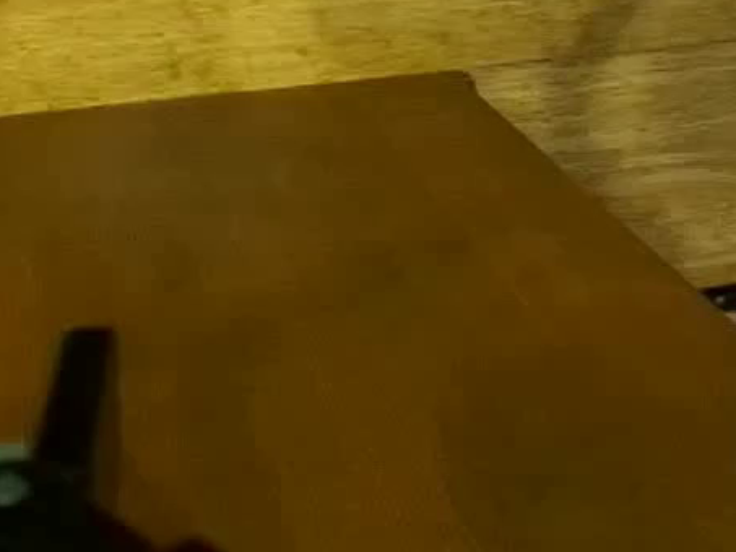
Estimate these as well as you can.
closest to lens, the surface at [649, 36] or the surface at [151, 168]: the surface at [151, 168]
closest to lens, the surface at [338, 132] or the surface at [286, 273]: the surface at [286, 273]
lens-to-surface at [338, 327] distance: 31 in
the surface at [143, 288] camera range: 33 in
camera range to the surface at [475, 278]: 34 in
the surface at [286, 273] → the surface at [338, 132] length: 12 in
